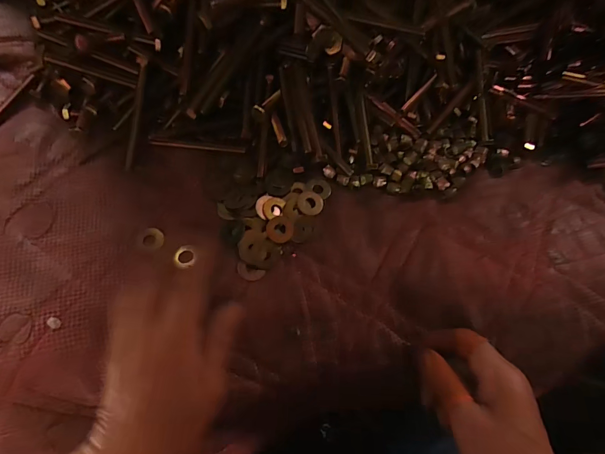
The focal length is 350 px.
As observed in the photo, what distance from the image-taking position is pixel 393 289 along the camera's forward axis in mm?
302

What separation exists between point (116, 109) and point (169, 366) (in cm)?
26.5

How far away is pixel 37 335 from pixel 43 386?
38 millimetres

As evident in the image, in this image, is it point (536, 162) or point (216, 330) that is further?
point (536, 162)

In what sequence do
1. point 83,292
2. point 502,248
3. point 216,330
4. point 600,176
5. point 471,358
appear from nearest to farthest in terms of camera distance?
point 216,330 < point 471,358 < point 83,292 < point 502,248 < point 600,176

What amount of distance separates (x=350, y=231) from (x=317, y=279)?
0.054 m

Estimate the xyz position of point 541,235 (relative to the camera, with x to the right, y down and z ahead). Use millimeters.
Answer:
(225, 8, 328)

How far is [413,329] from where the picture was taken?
298 millimetres

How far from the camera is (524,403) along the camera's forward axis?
0.228 metres

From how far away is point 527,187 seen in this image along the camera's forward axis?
13.94 inches

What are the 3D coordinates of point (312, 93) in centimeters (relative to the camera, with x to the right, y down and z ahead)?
(1.0, -13.5, 35.4)

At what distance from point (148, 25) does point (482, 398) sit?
408mm

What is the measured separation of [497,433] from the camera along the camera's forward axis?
0.222 m

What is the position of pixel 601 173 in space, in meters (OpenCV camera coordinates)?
(0.307, -0.055, 0.358)

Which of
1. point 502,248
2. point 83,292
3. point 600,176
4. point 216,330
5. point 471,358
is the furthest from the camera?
point 600,176

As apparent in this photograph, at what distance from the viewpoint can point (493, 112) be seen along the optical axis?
38.9cm

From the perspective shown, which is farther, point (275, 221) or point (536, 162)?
point (536, 162)

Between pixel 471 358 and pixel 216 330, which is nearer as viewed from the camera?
pixel 216 330

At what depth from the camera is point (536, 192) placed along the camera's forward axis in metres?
0.352

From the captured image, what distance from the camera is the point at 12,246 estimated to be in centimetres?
29.3

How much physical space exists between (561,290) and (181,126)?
38.2cm

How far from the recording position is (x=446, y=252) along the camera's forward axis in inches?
12.36

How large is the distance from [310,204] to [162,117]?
17.5 centimetres
